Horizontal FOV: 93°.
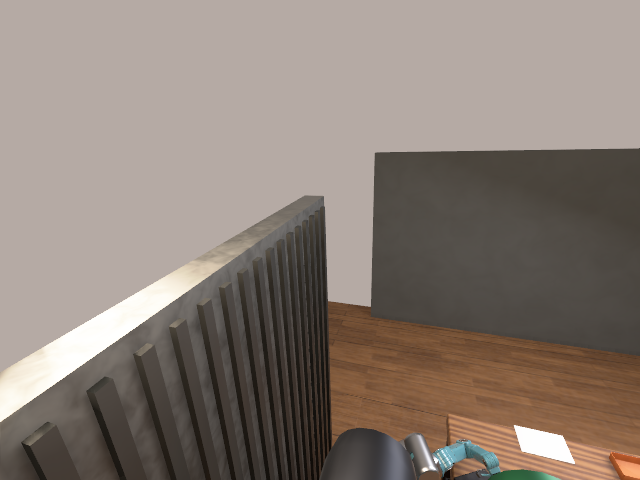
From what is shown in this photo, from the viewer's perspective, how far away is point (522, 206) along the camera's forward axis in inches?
149.19

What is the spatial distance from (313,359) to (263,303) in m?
0.812

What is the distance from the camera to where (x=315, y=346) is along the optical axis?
6.007 ft

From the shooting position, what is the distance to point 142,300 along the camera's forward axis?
71.6 cm

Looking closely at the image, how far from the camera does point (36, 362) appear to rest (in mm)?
528

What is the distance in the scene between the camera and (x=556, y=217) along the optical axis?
3718mm

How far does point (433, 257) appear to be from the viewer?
434.6 centimetres

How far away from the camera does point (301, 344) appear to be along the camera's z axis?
62.72 inches

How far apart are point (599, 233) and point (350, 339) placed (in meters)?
3.394

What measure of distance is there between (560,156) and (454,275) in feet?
6.224

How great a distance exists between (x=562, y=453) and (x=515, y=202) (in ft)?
8.968

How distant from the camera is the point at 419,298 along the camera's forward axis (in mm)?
4622

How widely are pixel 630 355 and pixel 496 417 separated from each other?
2362 millimetres

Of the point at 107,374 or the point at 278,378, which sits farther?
the point at 278,378

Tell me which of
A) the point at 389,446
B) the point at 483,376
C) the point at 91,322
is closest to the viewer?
the point at 389,446

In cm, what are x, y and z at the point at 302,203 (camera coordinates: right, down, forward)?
(-9.3, -19.5, 161.9)

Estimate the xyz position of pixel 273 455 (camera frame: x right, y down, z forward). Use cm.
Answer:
(-20.6, 95.3, 134.1)

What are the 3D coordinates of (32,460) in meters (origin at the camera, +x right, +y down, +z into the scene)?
(-0.429, 0.329, 0.453)

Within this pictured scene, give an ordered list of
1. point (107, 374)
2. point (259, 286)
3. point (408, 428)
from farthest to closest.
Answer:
point (408, 428) > point (259, 286) > point (107, 374)

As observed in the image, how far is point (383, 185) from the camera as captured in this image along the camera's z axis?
166.18 inches

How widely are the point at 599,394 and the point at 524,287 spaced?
4.435ft

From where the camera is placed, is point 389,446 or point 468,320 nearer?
point 389,446

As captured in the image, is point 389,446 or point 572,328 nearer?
point 389,446
